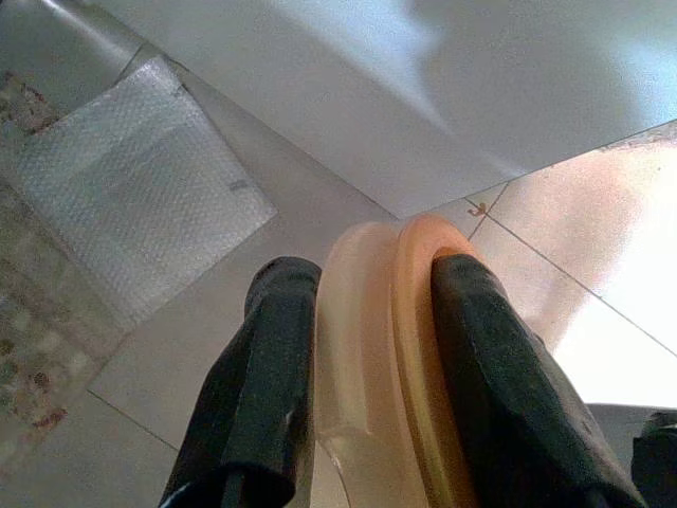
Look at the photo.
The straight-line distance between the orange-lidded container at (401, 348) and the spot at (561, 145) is 204mm.
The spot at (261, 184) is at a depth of 675mm.
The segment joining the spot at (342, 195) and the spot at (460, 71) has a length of 464mm.
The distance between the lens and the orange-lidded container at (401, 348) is 71mm.
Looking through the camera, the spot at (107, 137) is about 655mm away.
